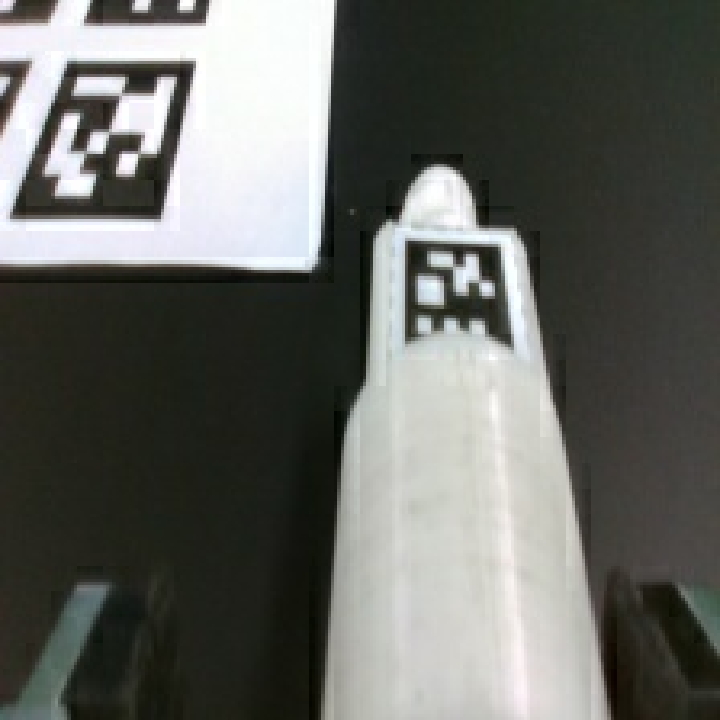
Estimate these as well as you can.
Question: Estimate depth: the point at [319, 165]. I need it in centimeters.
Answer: The point at [319, 165] sits about 16.2 centimeters away.

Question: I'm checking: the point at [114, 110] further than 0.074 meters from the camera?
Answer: Yes.

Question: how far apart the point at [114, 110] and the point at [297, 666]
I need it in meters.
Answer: Roughly 0.127 meters in a straight line.

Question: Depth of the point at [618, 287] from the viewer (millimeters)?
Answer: It's 143 millimeters away.

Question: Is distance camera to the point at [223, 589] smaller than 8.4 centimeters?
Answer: No.

